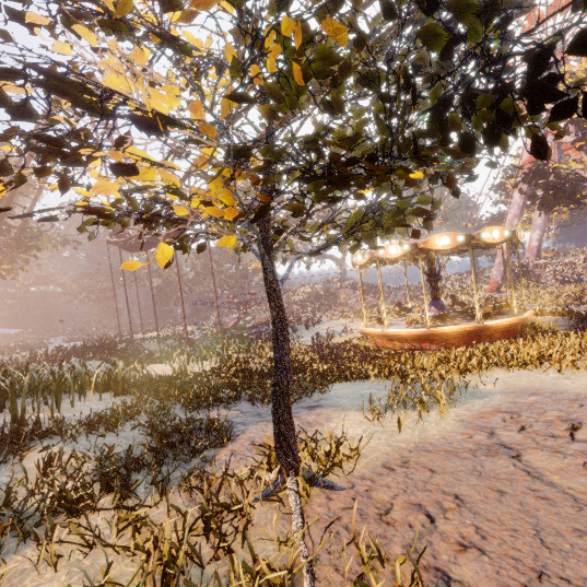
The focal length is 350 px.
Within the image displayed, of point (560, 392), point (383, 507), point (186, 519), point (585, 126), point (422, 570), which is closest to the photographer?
point (422, 570)

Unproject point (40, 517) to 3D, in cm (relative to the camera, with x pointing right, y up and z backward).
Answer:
(-240, -214, -325)

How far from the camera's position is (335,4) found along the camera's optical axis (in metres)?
2.34

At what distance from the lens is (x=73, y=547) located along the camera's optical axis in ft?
10.2

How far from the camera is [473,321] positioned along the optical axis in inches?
620

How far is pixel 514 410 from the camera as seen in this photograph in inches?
218

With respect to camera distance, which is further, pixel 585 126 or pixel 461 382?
pixel 585 126

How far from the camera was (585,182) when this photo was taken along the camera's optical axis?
27.6m

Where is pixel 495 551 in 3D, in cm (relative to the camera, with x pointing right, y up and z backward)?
(164, -210, -281)

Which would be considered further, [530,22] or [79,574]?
[530,22]

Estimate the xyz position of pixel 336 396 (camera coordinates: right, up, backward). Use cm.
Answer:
(91, -221, -744)

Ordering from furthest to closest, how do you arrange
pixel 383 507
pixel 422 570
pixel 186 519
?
pixel 383 507
pixel 186 519
pixel 422 570

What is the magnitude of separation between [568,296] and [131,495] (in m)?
35.2

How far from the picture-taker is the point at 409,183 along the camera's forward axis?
2704 mm

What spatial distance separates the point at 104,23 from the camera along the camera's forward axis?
7.06 ft

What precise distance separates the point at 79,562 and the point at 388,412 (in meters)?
4.78

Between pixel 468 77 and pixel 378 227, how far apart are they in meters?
2.01

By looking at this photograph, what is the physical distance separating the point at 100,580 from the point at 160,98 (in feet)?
12.7

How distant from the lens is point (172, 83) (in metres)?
2.47

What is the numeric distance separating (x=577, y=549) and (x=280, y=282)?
3.53 metres

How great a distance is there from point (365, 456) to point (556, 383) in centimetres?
437

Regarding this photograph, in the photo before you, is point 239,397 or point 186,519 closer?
point 186,519

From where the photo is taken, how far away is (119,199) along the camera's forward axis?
4061 mm
